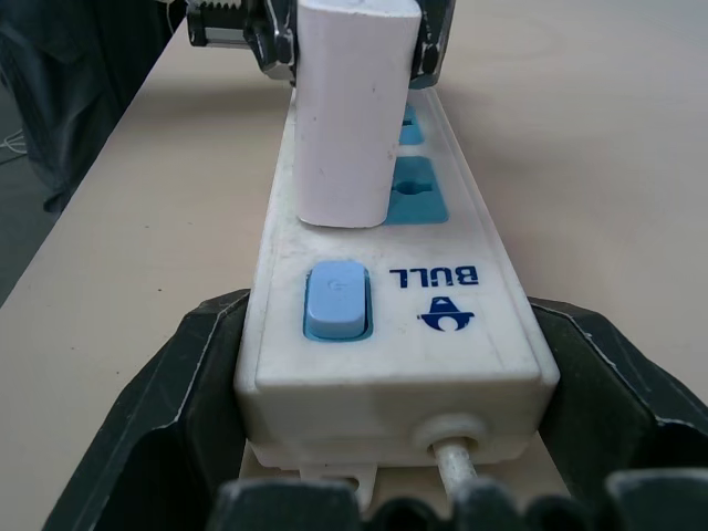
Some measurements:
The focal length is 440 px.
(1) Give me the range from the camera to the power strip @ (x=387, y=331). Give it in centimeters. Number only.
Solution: 7.9
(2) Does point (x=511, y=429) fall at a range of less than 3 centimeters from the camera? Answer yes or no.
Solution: No.
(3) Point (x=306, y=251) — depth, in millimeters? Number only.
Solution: 96
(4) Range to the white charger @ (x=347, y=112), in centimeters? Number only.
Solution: 8.3
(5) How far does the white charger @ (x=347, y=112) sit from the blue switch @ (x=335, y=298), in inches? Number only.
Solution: 1.4
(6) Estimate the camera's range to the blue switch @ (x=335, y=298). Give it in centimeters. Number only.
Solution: 8.0
